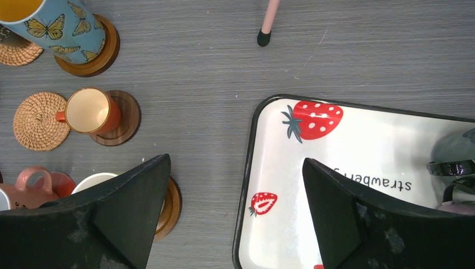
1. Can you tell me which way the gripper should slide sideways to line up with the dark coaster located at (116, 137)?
left
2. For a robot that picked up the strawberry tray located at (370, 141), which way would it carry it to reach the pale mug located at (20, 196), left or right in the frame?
left
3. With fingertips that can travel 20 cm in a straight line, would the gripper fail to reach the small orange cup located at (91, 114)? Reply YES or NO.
YES
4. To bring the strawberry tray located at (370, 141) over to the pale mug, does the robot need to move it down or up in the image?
down
